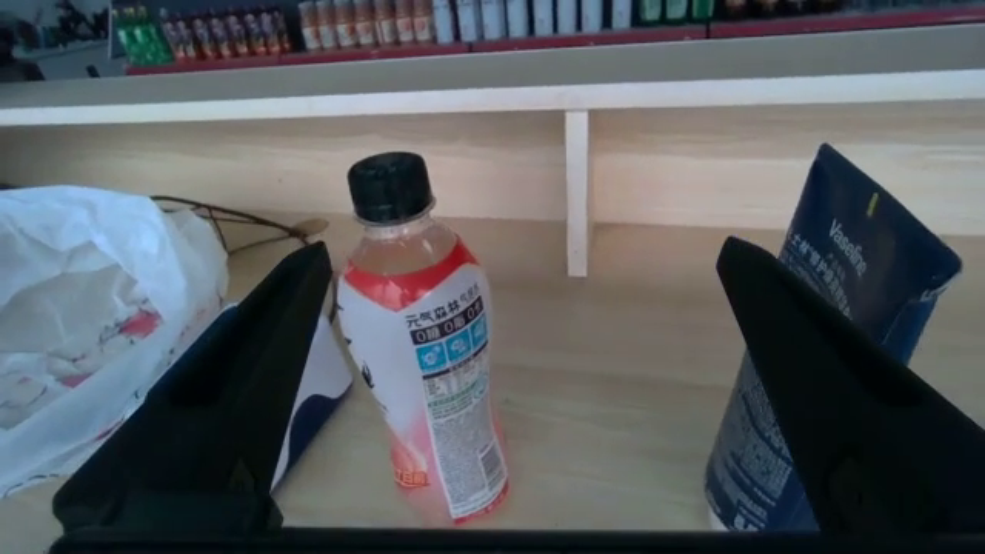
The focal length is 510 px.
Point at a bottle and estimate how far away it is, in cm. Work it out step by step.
Pixel: (431, 370)
Edges: (349, 345), (488, 330)
Size in pixels = sqrt((488 - 349)^2 + (345 - 330)^2) = 140 px
Actual size ≈ 5.5 cm
Distance from the camera = focal length * actual size / size in pixels = 510 * 5.5 / 140 = 20.0 cm
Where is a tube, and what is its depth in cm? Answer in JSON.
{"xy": [870, 245], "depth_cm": 15.7}
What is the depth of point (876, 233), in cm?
15.5
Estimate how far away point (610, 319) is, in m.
0.408
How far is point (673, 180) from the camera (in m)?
0.500
